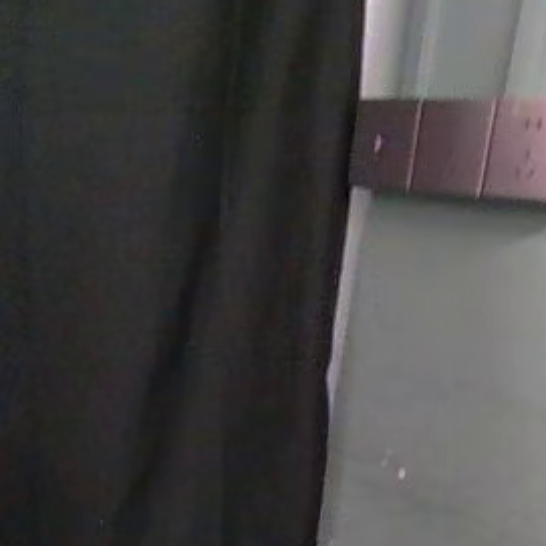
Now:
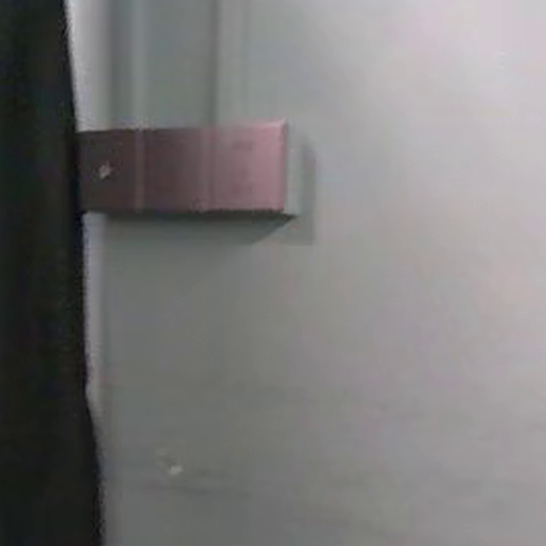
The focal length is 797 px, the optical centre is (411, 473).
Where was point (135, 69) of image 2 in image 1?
[428, 32]
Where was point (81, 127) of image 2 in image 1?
[363, 96]
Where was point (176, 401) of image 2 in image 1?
[414, 401]
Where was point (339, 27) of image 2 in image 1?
out of view
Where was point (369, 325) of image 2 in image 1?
out of view
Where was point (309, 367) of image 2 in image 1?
out of view
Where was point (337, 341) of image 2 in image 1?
out of view
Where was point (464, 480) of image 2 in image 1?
out of view
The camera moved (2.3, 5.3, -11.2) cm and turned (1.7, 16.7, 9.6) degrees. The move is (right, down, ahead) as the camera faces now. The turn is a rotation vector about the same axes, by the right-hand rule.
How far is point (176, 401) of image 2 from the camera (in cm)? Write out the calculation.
Match in image 1: (414, 401)
Lens distortion: small
With the camera's turn undone = (414, 401) rotated by (-1.7, -16.7, -9.6) degrees = (166, 443)
Shift in y = 443 - 401 = 42 px
Pixels from centre = 443 - 473 = -30 px
Depth = (focal length * move down - pixels from centre * move ahead) / shift = (797 * 5.3 - (-30) * (-11.2)) / 42 = (4224.1 - 336) / 42 = 3888.1 / 42 = 92.6 cm
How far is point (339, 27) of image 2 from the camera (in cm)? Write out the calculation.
Match in image 1: out of view, so can't triangulate
Depth: about 79.0 cm
